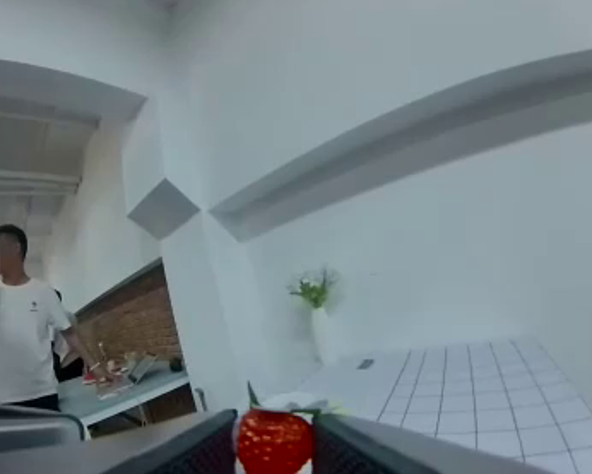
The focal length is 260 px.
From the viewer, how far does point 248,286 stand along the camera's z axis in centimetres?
116.2

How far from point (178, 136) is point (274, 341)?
1038 mm

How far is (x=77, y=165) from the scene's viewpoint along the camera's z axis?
2395 mm

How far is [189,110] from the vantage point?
120.0 cm

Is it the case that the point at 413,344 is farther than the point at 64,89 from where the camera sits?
No

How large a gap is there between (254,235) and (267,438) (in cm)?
109.0

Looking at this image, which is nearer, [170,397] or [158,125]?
[158,125]

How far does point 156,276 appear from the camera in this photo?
163.1 centimetres

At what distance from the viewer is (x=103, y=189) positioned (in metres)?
1.909

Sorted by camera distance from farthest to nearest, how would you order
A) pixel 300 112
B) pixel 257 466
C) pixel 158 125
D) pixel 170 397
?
pixel 170 397 → pixel 158 125 → pixel 300 112 → pixel 257 466

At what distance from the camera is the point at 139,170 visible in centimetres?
111.2

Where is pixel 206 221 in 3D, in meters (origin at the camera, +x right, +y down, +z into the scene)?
(-0.387, -0.073, 1.086)

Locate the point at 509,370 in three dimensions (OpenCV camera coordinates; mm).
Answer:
(502, 284, 457)

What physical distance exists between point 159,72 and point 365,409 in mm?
1815

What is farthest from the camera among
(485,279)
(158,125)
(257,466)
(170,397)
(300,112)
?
(170,397)

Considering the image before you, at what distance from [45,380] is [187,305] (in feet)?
2.909

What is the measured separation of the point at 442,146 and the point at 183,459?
0.933 meters

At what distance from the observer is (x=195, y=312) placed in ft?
3.596

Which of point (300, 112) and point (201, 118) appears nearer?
point (300, 112)

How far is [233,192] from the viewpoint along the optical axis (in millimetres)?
1011

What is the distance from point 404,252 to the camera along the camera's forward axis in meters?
0.821

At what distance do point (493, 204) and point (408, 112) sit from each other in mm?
366

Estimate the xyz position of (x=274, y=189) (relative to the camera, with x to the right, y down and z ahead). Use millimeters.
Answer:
(-87, -200, 1076)
